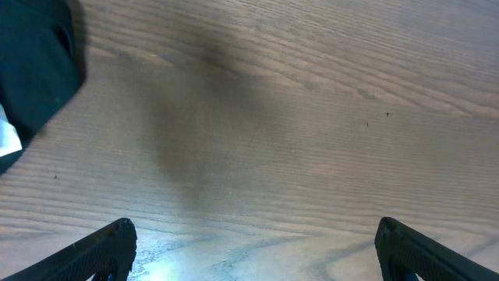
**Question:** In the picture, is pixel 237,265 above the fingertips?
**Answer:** Nope.

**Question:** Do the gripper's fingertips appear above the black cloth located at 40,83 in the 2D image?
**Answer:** Nope.

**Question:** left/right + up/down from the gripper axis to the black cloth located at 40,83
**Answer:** Roughly 18.8 cm left and 2.0 cm up.

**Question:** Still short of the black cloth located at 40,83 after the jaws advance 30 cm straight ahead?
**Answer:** Nope.

